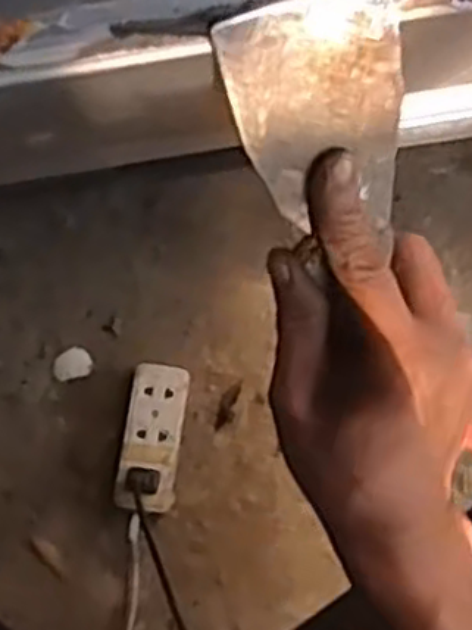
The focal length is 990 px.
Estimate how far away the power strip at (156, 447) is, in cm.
79.4
